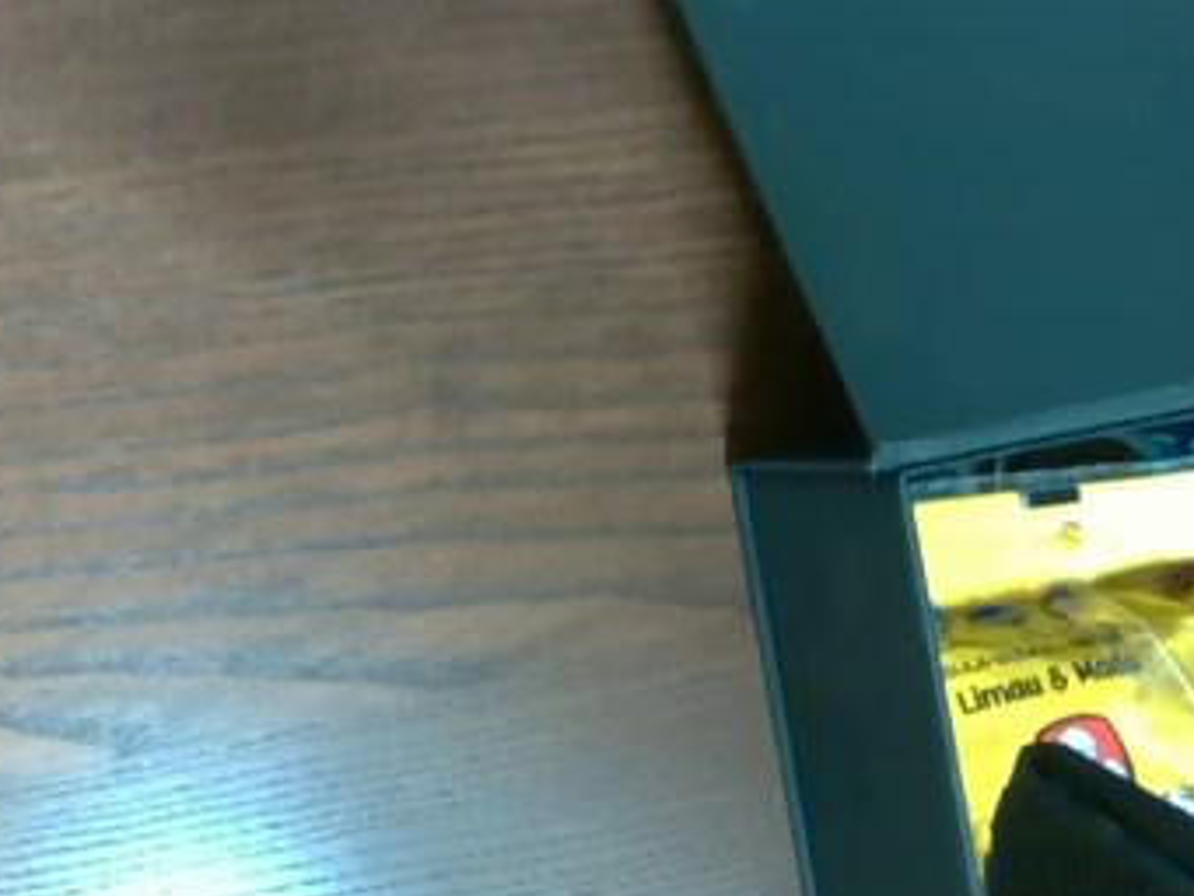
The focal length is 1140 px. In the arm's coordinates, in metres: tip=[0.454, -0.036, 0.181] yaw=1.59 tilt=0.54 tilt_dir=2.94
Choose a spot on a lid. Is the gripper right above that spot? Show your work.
Lid: at (1083, 82)
Going straight down, the gripper lands at: (352, 585)
Offset right in the picture ≈ 0.161 m
Offset up in the picture ≈ 0.119 m
Picture right, in the arm's axes = (cos(yaw), sin(yaw)) = (cos(1.59), sin(1.59)) = (-0.019, 1.000)
Picture up, in the arm's axes = (-sin(yaw), cos(yaw)) = (-1.000, -0.019)
Move = offset right × picture right + offset up × picture up = 0.161 × (-0.019, 1.000) + 0.119 × (-1.000, -0.019) = (-0.122, 0.159) m
New position = tip + move = (0.454, -0.036) + (-0.122, 0.159) = (0.332, 0.123) m
Length of the move = √((-0.122)² + 0.159²) = 0.200 m
Lined up (within 0.02 m)? 0.200 ≥ 0.02, so no
